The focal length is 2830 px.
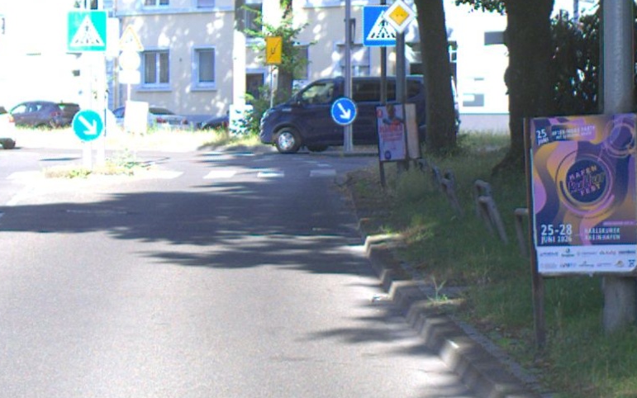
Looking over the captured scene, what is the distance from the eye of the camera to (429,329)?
18203 mm

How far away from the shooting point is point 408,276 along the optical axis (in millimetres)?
23307

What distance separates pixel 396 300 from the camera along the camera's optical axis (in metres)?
20.6

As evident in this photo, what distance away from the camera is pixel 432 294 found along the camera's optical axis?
1999 centimetres

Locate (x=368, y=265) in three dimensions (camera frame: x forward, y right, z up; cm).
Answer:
(2498, 44, -58)

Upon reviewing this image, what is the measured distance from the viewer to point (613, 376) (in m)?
13.5

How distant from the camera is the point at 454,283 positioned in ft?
68.0

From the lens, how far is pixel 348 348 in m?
16.8

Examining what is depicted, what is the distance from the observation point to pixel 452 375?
15.3m

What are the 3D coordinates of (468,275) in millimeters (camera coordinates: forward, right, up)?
(21340, 1121, -571)

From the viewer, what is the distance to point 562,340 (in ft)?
51.8

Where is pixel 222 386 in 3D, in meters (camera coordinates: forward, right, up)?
(14.54, -0.49, -0.95)
